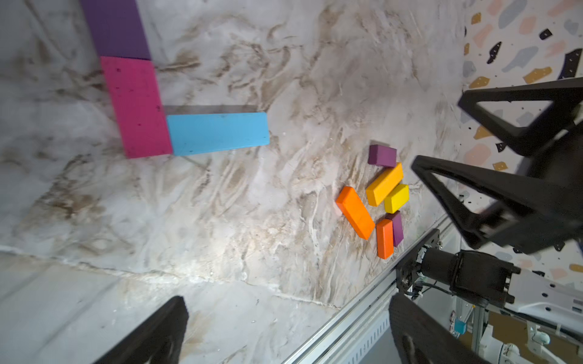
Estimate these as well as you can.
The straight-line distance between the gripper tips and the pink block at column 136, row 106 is 15.4 centimetres.
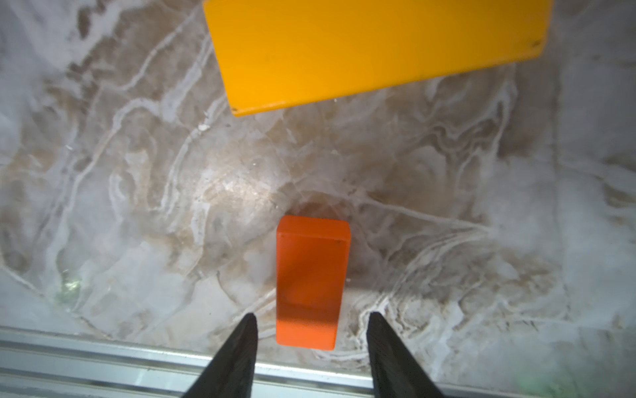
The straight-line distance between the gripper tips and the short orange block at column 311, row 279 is 1.9 centimetres.
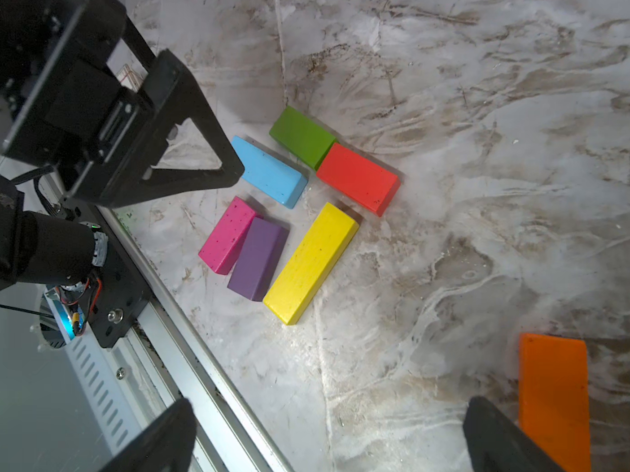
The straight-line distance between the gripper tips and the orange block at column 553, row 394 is 13.7 centimetres.
